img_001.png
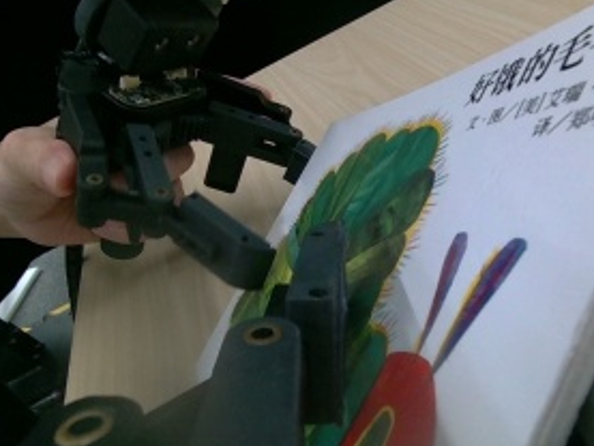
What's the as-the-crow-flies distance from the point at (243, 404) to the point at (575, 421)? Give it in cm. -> About 4.4 cm.
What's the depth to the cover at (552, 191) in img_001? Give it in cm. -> About 6.8 cm.
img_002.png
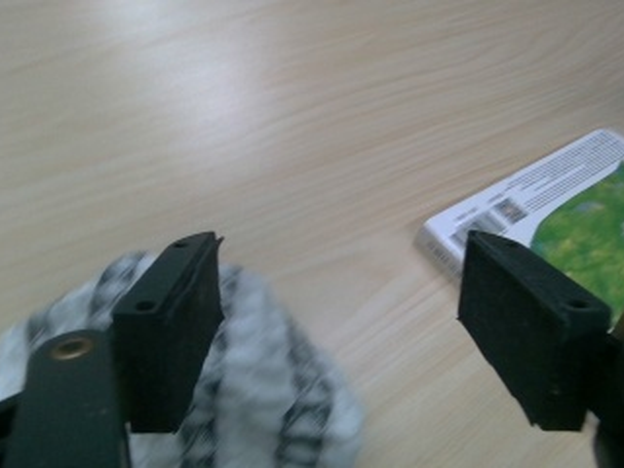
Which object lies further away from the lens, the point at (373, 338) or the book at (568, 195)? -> The book at (568, 195).
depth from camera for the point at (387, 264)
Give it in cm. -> About 21.3 cm.
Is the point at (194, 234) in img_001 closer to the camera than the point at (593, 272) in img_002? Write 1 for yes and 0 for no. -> 1
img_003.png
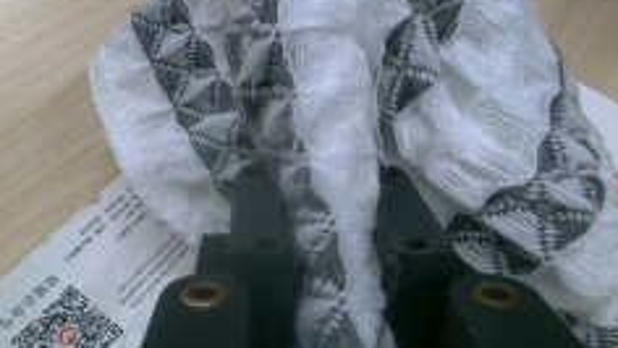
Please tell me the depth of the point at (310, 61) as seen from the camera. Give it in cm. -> About 8.0 cm.
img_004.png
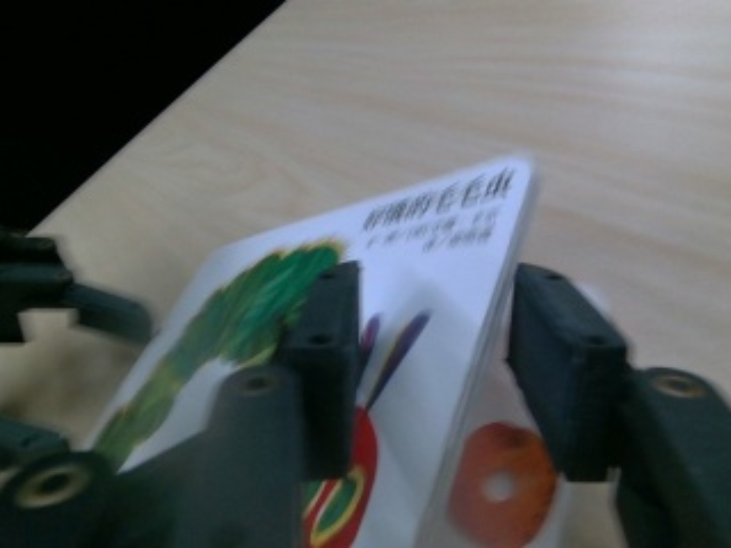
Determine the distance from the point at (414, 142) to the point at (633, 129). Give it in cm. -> About 10.1 cm.
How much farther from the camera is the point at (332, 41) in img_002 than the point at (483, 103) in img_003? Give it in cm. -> 25.7 cm.
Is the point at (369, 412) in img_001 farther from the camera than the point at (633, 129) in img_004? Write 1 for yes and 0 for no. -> 0
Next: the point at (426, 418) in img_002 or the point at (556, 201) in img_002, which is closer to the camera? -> The point at (426, 418) in img_002.
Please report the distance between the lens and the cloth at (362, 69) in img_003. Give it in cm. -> About 8.1 cm.
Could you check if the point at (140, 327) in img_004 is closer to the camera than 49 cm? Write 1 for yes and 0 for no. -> 1
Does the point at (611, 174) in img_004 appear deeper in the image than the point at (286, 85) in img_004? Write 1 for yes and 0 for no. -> 0
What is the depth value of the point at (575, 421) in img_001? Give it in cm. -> About 5.7 cm.
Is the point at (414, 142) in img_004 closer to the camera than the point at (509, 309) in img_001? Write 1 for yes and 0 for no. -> 0
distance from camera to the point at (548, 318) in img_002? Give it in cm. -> About 6.9 cm.
